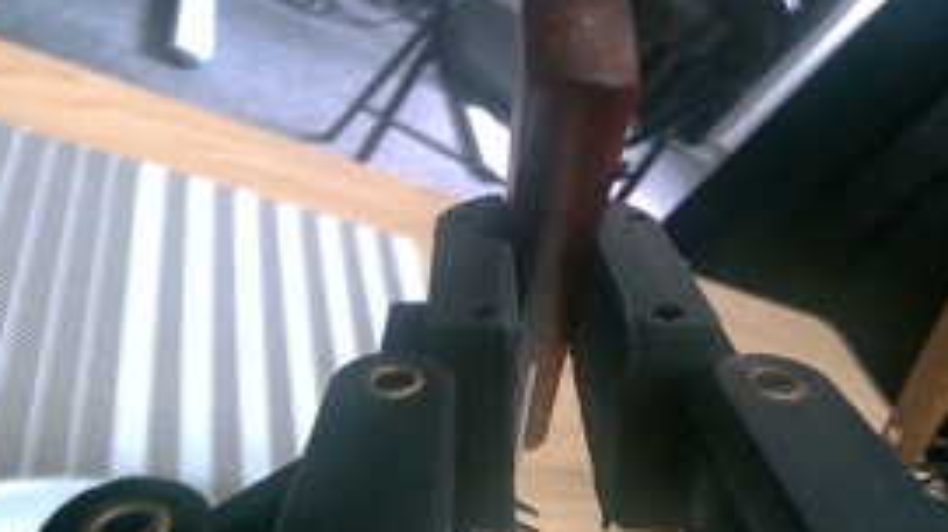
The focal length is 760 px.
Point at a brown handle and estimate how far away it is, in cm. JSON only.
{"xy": [578, 89], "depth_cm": 7.6}
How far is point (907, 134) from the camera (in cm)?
154.6
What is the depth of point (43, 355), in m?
0.263
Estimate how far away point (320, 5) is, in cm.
198.7
